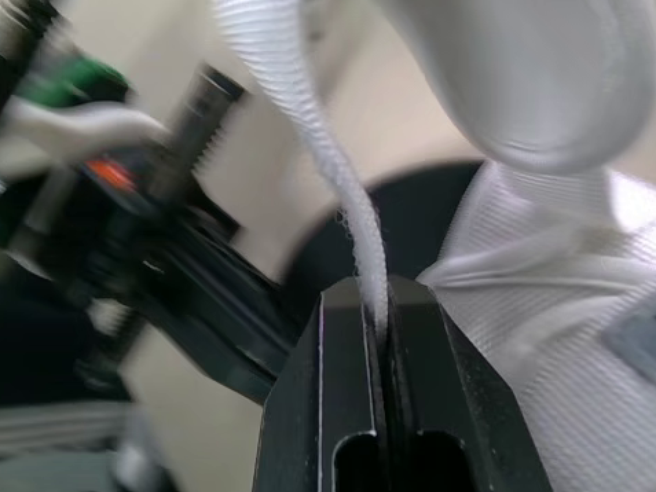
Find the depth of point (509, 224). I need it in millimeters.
139 mm.
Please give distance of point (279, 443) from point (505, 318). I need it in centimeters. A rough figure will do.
9 cm.
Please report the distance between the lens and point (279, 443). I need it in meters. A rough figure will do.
0.06 m.
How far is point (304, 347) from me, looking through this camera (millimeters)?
74 mm.
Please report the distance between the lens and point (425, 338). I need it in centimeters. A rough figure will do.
7 cm.
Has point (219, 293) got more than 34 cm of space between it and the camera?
No.
